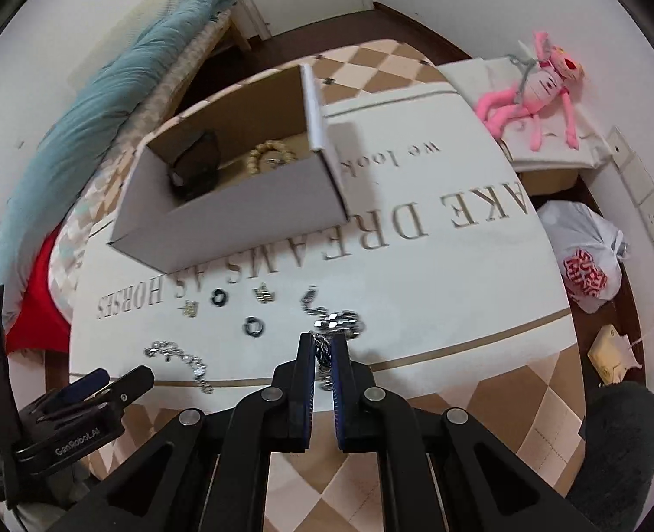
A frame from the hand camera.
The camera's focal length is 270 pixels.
[request] hey which is further back, pixel (111, 360) or pixel (438, 388)
[reply] pixel (111, 360)
[request] Which is the closer of the two, pixel (351, 496) or pixel (296, 406)?
[reply] pixel (296, 406)
[request] From pixel (158, 400), how far is pixel (296, 406)? Roughly is fine. Don't use digits.
[reply] one hundred eighty-seven millimetres
[request] camera to pixel (386, 277) distance pls
Roughly is fine. Don't use digits.
[reply] one hundred sixty-three millimetres
[request] How far is pixel (218, 69) beyond pixel (158, 400) as seen from the camera? Roughly is fine. Don't use digits.
[reply] one thousand three hundred six millimetres
[request] Let me check the distance from pixel (351, 496) to pixel (438, 388). Roughly is fine. Don't use digits.
[reply] eighty-six millimetres
